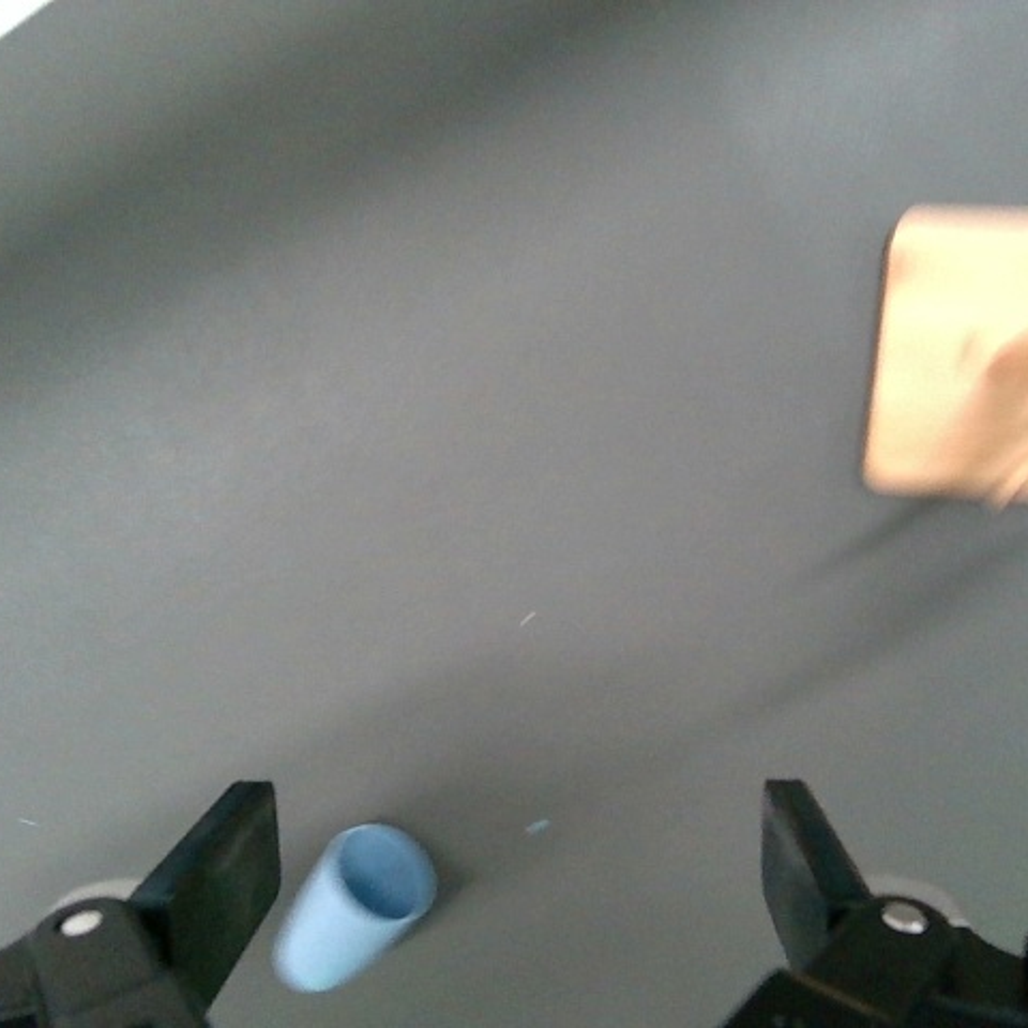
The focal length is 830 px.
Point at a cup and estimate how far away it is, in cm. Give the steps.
Pixel: (373, 883)
Endpoints: (278, 977), (415, 840)
Size in pixels = sqrt((415 - 278)^2 + (977 - 840)^2) = 194 px
True size ≈ 14.6 cm
Depth = focal length * true size / size in pixels = 830 * 14.6 / 194 = 62.5 cm
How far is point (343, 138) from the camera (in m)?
0.523
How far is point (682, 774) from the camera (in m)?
0.588
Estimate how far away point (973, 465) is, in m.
0.516
